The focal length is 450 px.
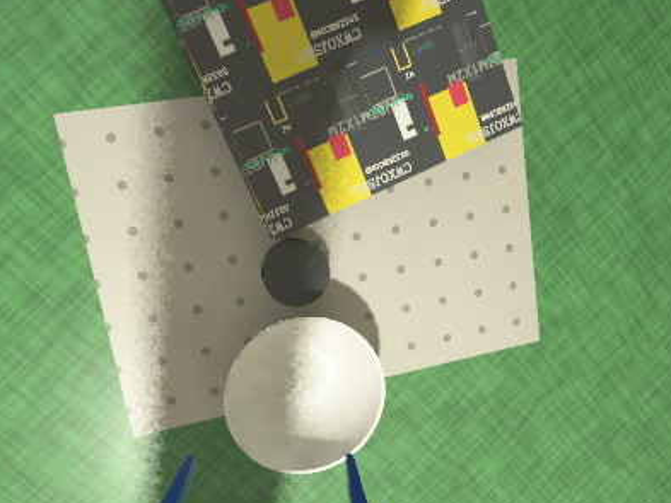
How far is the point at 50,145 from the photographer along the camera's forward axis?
35.5 cm

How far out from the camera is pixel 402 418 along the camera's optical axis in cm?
44.7

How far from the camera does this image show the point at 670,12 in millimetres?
484

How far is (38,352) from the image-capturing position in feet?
1.188

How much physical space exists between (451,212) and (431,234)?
0.029 m

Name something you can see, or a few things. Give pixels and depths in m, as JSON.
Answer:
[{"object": "box", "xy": [337, 69], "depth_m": 0.363}, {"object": "cap", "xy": [296, 271], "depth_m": 0.391}, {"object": "bowl", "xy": [304, 394], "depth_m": 0.416}]

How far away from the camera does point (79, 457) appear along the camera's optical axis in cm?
37.5

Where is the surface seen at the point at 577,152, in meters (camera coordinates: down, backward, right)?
(-0.097, -0.471, 0.241)

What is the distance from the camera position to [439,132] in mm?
388

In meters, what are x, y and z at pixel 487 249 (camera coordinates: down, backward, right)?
(-0.001, -0.455, 0.149)

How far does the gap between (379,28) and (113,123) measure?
0.226m

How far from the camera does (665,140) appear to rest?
0.495 m

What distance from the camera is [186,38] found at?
33.5 centimetres

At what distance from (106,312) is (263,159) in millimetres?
187

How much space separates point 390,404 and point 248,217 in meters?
0.229
